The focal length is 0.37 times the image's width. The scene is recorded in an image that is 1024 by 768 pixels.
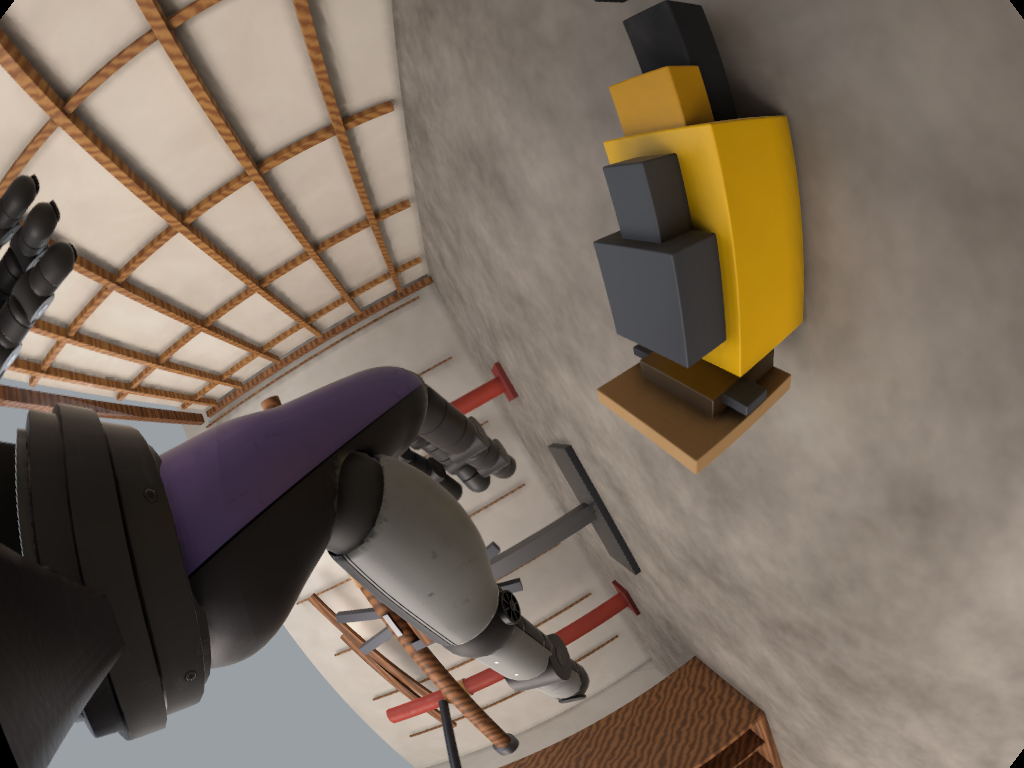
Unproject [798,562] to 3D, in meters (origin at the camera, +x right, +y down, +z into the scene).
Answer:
(0.505, 0.315, 0.481)

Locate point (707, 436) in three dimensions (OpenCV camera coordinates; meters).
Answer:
(0.178, 0.048, 0.312)

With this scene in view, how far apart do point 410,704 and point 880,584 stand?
275.3 cm

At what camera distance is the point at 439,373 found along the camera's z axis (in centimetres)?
287.6

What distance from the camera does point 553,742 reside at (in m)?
2.244

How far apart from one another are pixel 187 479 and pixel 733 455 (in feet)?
2.246

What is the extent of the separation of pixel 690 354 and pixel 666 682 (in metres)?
1.844

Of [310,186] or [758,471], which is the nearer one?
[758,471]

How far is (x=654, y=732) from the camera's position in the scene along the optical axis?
1.031 m

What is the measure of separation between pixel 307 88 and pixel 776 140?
1.329 meters

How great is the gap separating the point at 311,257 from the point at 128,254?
945mm

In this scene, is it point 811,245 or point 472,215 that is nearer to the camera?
point 811,245

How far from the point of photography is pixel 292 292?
194.6 cm

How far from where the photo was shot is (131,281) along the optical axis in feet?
3.175

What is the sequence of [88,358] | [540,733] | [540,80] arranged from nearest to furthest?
[540,80] → [88,358] → [540,733]

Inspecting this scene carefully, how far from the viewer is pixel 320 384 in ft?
8.979

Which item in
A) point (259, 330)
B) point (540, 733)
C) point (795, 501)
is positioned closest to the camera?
point (795, 501)

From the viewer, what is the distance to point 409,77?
93.5 centimetres

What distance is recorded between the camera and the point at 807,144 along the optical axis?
0.215m

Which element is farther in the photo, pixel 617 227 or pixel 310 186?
pixel 310 186

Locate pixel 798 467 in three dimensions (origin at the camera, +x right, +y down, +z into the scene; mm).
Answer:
(407, 119, 422)

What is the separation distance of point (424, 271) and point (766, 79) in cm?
277.8

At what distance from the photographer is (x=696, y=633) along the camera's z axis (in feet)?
3.912
